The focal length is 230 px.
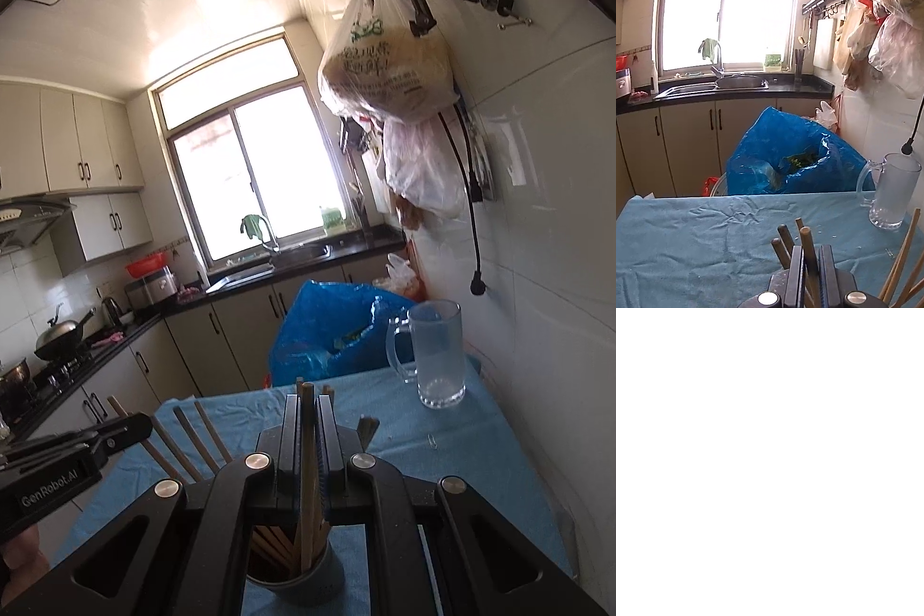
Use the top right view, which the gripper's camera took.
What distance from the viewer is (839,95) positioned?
1233 mm

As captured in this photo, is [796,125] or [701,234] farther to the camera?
[796,125]

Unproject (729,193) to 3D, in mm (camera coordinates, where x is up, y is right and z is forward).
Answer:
(-112, -123, 681)

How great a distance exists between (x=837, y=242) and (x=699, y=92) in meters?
1.264

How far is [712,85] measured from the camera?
1.585 metres

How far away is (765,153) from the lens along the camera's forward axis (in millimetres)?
769

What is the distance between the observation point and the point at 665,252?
1.251 feet

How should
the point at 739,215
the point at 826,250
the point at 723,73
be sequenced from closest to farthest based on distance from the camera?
the point at 826,250
the point at 739,215
the point at 723,73

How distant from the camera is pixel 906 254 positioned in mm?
174

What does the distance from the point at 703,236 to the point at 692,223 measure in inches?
1.99

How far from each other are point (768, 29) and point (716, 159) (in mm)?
1141

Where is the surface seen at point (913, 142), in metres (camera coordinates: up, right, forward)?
(0.048, 0.430, 0.609)

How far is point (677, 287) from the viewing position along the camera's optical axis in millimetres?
313

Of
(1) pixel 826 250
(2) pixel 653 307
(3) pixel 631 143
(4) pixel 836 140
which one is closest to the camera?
(1) pixel 826 250

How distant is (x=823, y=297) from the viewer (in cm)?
7.0

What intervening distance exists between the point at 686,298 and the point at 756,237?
178mm

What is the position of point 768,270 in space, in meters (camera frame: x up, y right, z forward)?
(-0.191, -0.008, 0.351)

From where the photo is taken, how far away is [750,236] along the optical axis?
1.389 feet

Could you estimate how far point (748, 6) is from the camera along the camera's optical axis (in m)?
1.655

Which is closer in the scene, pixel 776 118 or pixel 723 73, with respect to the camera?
pixel 776 118

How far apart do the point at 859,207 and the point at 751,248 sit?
10.65 inches

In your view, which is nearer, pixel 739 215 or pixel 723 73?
pixel 739 215

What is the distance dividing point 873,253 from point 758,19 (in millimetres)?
1899
